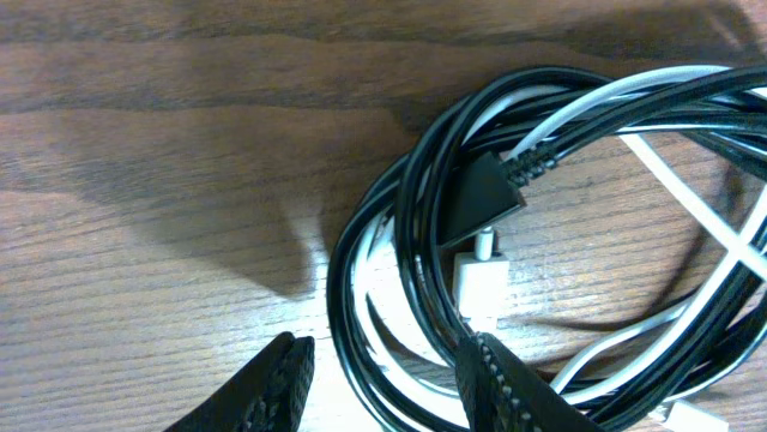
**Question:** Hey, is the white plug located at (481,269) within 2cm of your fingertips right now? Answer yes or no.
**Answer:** No

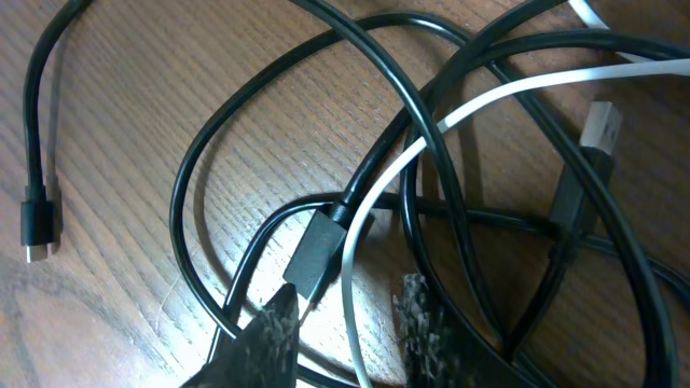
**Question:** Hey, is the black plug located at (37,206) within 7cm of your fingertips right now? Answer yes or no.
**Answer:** No

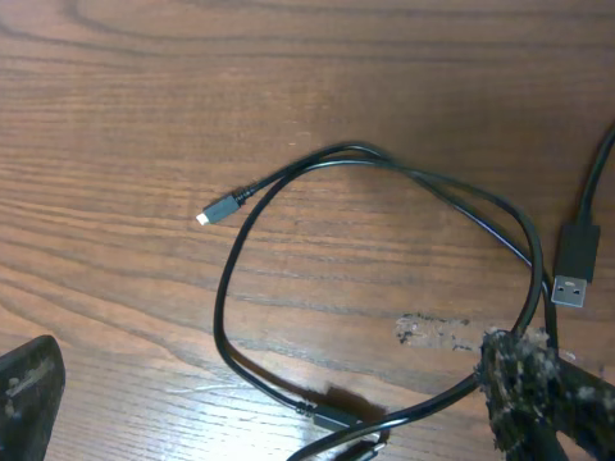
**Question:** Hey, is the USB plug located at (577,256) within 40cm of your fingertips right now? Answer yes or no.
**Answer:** Yes

